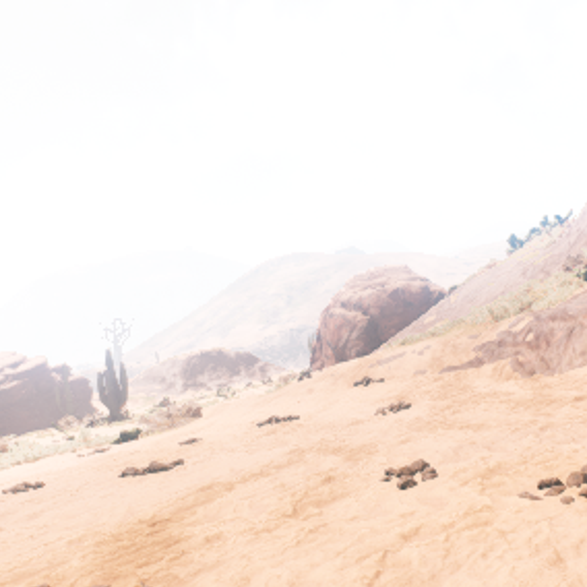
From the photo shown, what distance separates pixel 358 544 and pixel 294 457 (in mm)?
3453

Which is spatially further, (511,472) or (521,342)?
(521,342)

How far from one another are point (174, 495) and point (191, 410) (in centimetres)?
905

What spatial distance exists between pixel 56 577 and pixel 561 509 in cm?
292

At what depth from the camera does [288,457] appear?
273 inches

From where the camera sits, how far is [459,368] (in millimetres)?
10876

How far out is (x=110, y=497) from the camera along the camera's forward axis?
6728mm

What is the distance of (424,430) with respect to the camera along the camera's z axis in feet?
22.7

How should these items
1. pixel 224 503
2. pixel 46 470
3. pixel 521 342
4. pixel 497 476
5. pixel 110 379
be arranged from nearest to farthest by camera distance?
pixel 497 476 → pixel 224 503 → pixel 521 342 → pixel 46 470 → pixel 110 379

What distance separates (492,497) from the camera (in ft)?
12.8

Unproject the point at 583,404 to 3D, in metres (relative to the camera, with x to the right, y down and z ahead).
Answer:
(2.95, 1.13, 6.52)

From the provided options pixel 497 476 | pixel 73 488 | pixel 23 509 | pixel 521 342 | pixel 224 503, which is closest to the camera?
pixel 497 476

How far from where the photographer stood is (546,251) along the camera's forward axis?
624 inches

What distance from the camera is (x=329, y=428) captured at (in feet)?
28.1

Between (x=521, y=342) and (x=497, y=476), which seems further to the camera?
(x=521, y=342)

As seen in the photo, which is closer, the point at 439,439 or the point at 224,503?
the point at 224,503

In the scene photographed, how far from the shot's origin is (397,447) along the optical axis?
6.34 m

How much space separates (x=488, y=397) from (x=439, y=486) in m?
4.12

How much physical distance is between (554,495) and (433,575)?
1182mm

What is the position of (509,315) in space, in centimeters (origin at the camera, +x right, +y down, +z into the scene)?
(385, 40, 1147)

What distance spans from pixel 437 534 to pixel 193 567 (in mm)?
1350

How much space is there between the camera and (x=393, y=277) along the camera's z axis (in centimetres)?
2929

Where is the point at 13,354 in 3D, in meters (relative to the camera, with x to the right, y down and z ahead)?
(-17.40, 3.91, 42.53)
